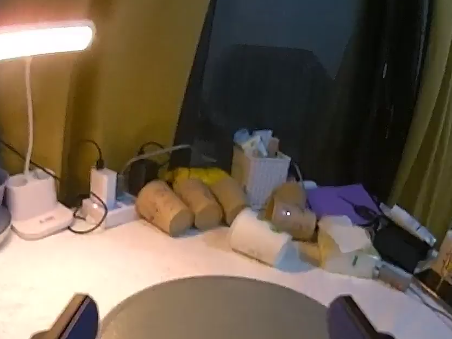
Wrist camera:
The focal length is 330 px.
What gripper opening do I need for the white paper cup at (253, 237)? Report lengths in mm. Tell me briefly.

To fit around the white paper cup at (253, 237), the fingers should spread 60 mm.

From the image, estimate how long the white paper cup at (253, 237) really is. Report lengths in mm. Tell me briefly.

End to end, the white paper cup at (253, 237) spans about 98 mm.

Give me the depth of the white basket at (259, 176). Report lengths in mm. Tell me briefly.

The white basket at (259, 176) lies at roughly 679 mm from the camera.

